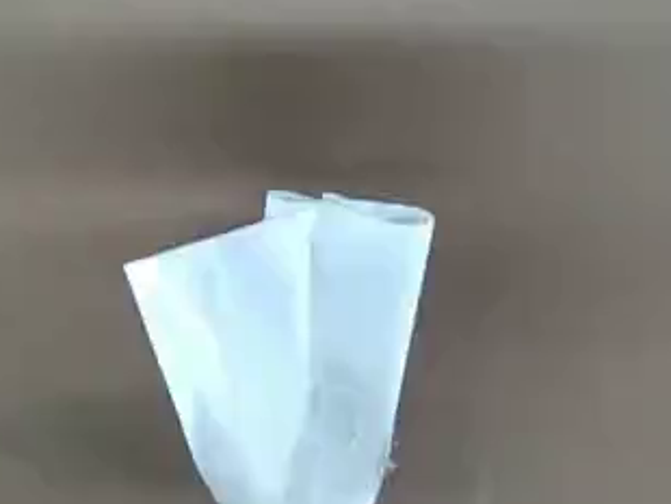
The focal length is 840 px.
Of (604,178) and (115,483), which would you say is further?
(115,483)

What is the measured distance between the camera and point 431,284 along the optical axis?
211 millimetres

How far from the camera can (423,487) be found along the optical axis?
0.233 metres

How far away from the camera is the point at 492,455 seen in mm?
229

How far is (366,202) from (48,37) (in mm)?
82

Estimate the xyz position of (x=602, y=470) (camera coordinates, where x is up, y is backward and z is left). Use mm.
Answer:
(-61, -231, -74)

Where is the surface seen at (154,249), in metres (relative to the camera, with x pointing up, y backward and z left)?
(0.000, -0.208, 0.045)

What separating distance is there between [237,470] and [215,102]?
0.087 meters

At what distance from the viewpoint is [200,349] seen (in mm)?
156

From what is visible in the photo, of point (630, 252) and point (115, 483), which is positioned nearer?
point (630, 252)

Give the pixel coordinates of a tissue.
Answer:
(308,370)

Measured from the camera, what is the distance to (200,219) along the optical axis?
0.205 meters

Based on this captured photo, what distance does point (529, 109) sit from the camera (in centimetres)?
19.6

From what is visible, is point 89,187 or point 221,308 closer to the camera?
point 221,308

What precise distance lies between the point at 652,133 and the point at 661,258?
0.032 meters

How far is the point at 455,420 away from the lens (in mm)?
225

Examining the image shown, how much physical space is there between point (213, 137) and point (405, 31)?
0.050 metres

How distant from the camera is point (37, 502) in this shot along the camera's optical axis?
9.29 inches
